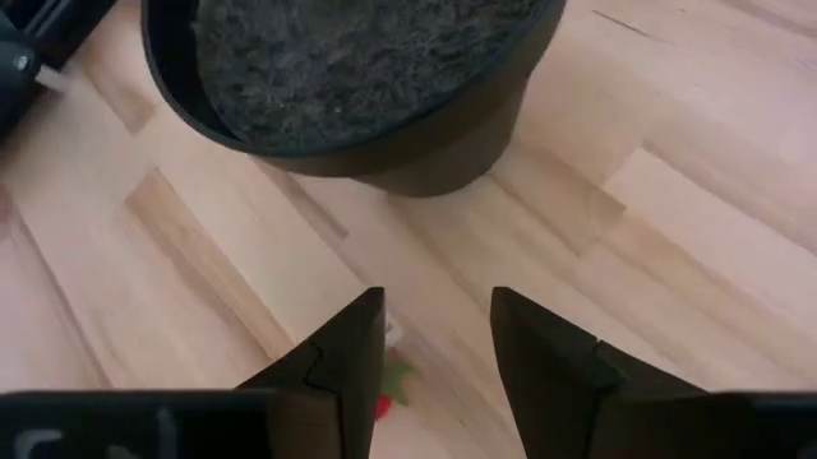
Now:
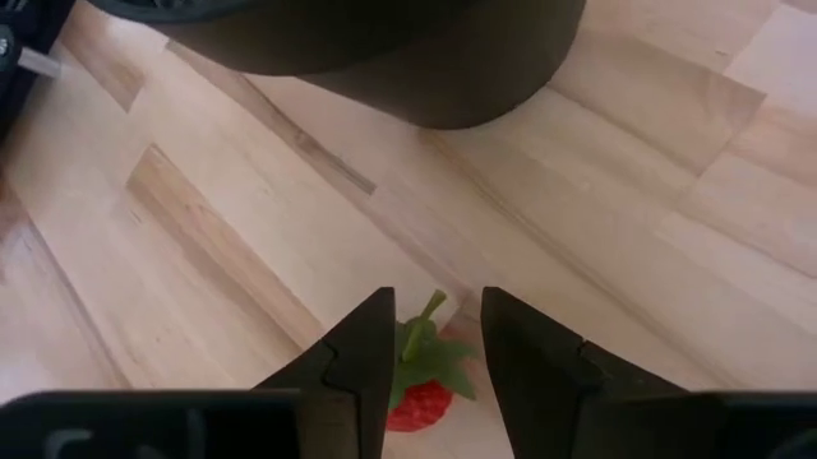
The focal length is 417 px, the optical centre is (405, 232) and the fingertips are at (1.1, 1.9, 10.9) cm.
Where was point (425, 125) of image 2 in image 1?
[393, 191]
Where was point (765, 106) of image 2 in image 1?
[624, 215]
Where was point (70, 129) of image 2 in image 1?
[73, 143]
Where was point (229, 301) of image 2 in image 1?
[212, 313]
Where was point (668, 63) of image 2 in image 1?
[567, 172]
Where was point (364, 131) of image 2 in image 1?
[344, 188]
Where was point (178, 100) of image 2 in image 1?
[184, 132]
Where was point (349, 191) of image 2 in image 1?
[325, 233]
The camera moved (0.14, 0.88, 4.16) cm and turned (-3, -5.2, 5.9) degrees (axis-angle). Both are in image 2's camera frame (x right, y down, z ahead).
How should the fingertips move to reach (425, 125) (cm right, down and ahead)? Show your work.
In image 1: (393, 191)
Lens distortion: small
With the camera's turn undone = (393, 191) rotated by (3, 5.2, -5.9) degrees = (426, 168)
Parallax in y = 168 − 125 = 43 px
Pixels from centre = 168 − 232 = -64 px
Depth = (focal length × move down − pixels from centre × move ahead) ÷ parallax = (417 × 0.88 − (-64) × 4.16) ÷ 43 = (366.96 − (-266.24)) ÷ 43 = 633.2 ÷ 43 = 14.7 cm
Right of the camera = (x − centre x) × depth ÷ focal length = (425 − 405) × 14.7 ÷ 417 = 0.7 cm
Down from the camera = (y − centre y) × depth ÷ focal length = (125 − 232) × 14.7 ÷ 417 = -3.8 cm
From the fingertips = (right, down, depth) − fingertips = (0.7, -3.8, 14.7) − (1.1, 1.9, 10.9) = (-0.4, -5.7, 3.8) cm
Would closing now pinch that exact spot? no
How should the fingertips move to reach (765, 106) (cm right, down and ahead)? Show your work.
In image 1: (624, 215)
Lens distortion: small
With the camera's turn undone = (624, 215) rotated by (3, 5.2, -5.9) degrees = (672, 166)
Parallax in x = 672 − 765 = -93 px
Pixels from centre = 672 − 405 = 267 px
Depth = (focal length × move right − pixels from centre × move ahead) ÷ parallax = (417 × 0.14 − 267 × 4.16) ÷ (-93) = (58.38 − 1110.72) ÷ (-93) = -1052.34 ÷ (-93) = 11.3 cm
Right of the camera ≈ 9.9 cm
Down from the camera ≈ -3.5 cm
From the fingertips = (right, down, depth) − fingertips = (9.9, -3.5, 11.3) − (1.1, 1.9, 10.9) = (8.8, -5.4, 0.4) cm
Would closing now pinch that exact spot? no
